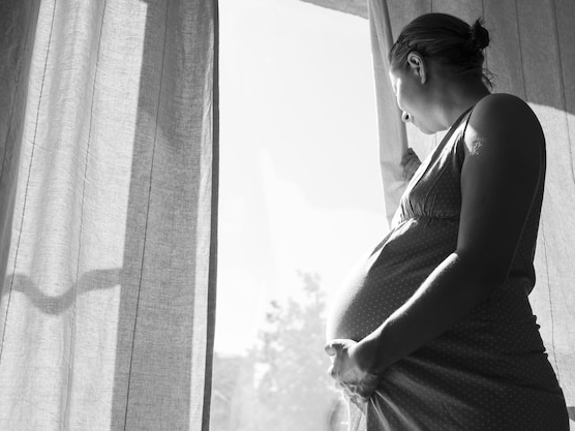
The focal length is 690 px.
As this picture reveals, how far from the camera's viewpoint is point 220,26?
172 cm

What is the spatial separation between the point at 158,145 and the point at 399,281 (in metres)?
0.64

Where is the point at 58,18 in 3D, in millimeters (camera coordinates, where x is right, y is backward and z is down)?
(-447, -1343, -386)

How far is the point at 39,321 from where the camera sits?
3.88 ft

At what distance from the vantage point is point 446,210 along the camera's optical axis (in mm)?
900

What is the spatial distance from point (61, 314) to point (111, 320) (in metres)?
0.09

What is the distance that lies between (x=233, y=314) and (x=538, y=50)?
1236 millimetres

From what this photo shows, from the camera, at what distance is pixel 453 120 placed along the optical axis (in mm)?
1055

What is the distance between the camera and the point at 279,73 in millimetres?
1799

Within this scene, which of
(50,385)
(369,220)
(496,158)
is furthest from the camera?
(369,220)

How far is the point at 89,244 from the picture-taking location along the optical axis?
1.26 meters

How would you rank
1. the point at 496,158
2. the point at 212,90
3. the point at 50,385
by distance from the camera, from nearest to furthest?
the point at 496,158
the point at 50,385
the point at 212,90

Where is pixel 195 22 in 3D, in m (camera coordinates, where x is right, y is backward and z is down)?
(-0.20, -1.47, -0.41)

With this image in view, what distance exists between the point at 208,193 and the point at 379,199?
0.65 metres

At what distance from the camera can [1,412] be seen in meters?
1.12

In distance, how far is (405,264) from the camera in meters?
0.92

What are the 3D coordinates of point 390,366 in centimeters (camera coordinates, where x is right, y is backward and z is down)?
(13, -84, 19)

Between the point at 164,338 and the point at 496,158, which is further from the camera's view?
the point at 164,338

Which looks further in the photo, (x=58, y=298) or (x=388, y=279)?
(x=58, y=298)

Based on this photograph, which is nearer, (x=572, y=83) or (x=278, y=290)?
(x=278, y=290)

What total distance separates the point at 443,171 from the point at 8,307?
76cm

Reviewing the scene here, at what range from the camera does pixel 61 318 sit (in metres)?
1.20

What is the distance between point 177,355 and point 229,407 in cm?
29
